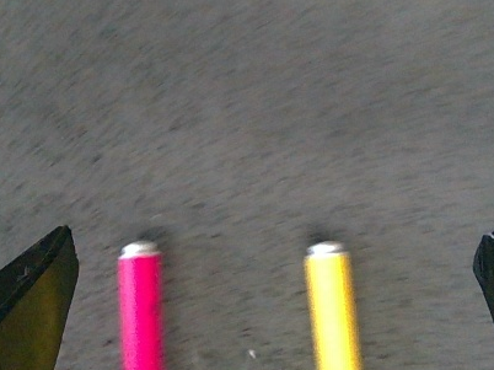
How far would my fingertips travel in a straight line to get to the pink pen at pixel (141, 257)?
Approximately 99 mm
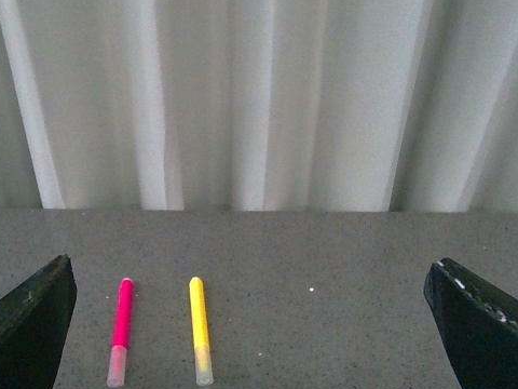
How far would my fingertips travel in a straight line to get to the pink pen?
Approximately 366 mm
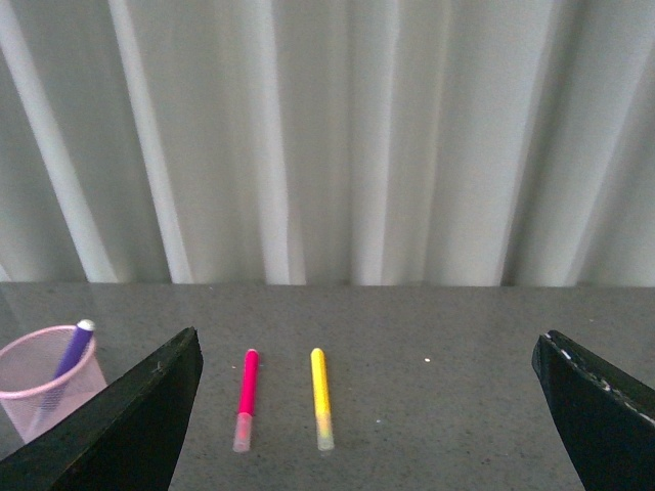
How far would my fingertips travel in a straight line to get to the pink pen?
Approximately 396 mm
